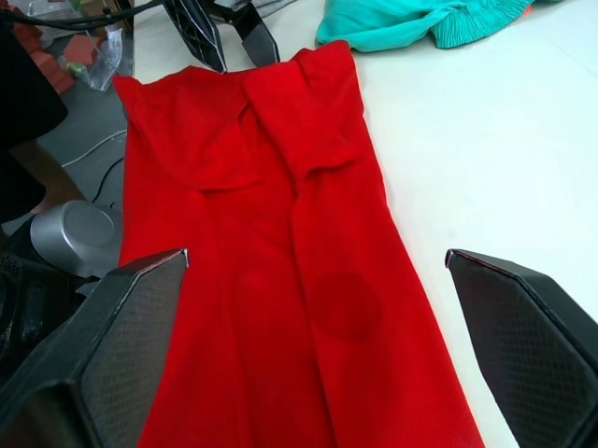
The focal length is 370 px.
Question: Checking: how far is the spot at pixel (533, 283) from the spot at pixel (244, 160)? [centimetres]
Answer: 22.2 centimetres

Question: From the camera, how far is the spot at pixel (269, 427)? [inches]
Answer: 6.8 inches

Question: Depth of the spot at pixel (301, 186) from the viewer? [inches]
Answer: 9.8 inches

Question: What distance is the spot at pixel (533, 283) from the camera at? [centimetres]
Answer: 7.1 centimetres

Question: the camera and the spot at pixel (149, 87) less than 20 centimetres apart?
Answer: No

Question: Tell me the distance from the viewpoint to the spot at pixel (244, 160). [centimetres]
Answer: 26.8 centimetres

